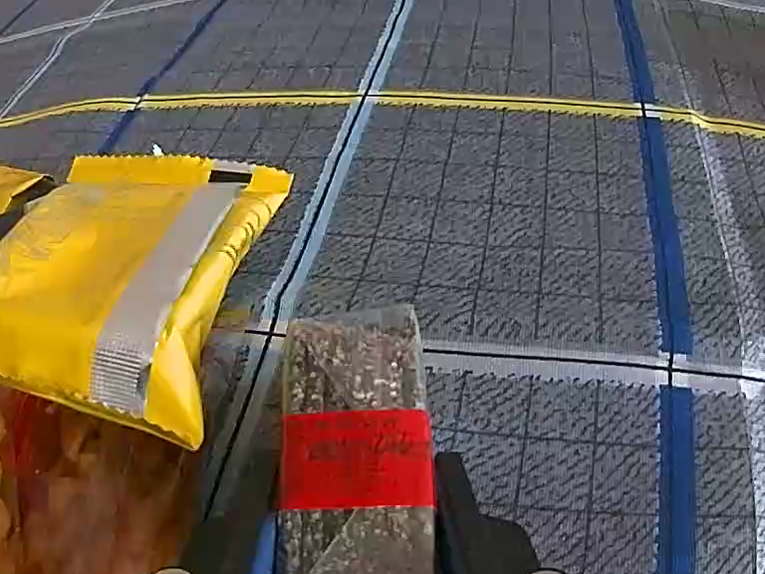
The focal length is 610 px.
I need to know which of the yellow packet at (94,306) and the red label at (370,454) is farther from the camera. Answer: yellow packet
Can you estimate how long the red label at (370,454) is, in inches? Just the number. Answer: 1.0
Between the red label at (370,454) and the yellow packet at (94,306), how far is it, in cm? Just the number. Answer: 6.6
